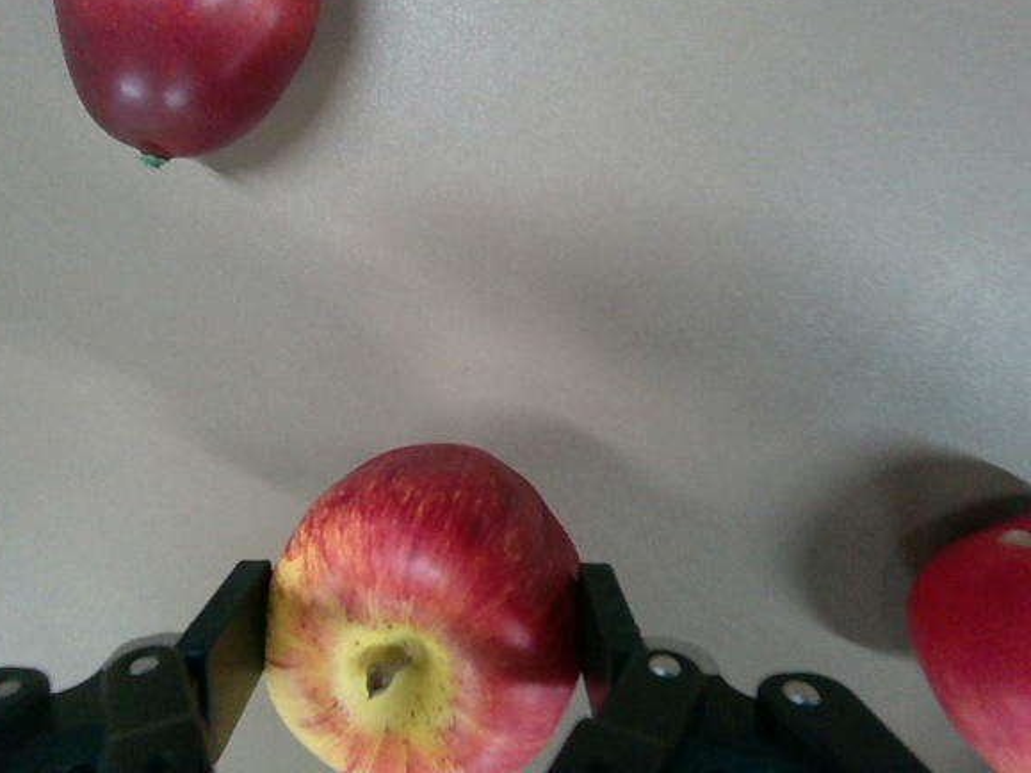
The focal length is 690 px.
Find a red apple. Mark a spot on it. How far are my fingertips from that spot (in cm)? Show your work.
Where the fingertips would meet: pixel (423, 614), depth ≈ 16.4 cm
Red apple: pixel (186, 15), depth ≈ 16.5 cm
Ahead = object depth − fingertip depth = 16.5 − 16.4 = 0.1 cm
Right of the fingertips ≈ -5.7 cm
Down from the fingertips ≈ -14.4 cm
Distance = √(ahead² + right² + down²) = √(0.1² + (-5.7)² + (-14.4)²) = 15.5 cm
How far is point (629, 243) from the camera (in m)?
0.220
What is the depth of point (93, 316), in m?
0.248
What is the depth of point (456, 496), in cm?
14.8
